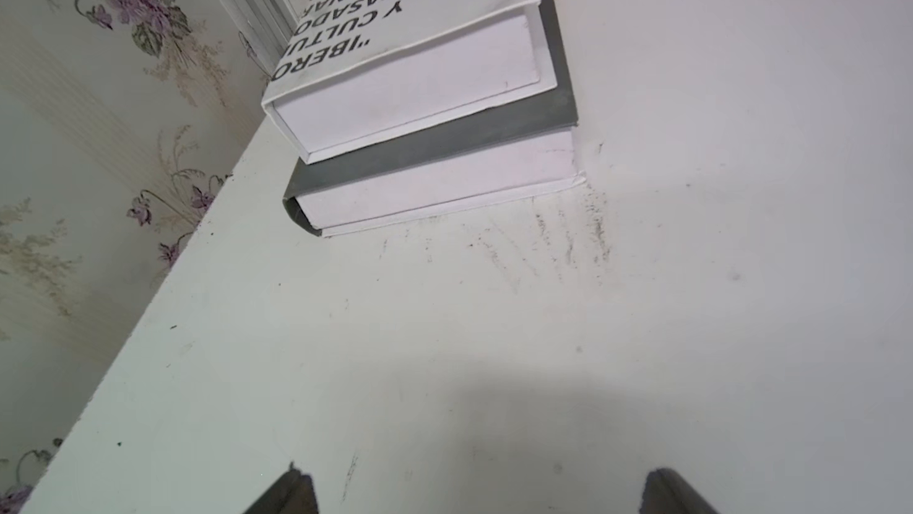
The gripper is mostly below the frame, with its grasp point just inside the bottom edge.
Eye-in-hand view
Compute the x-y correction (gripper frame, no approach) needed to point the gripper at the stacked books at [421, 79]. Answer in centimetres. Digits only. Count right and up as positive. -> (-3.1, 6.5)
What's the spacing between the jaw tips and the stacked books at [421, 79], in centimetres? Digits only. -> 18.5
